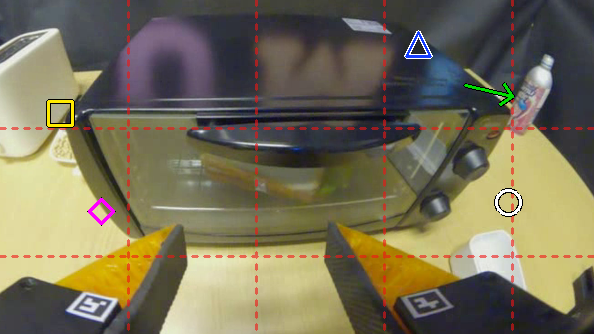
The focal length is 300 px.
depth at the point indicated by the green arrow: 86.4 centimeters
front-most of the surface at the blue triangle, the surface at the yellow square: the surface at the blue triangle
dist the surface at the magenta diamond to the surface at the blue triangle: 43.1 centimeters
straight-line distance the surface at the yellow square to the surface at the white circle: 78.2 centimeters
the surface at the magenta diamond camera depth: 30.5 centimeters
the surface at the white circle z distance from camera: 39.4 centimeters
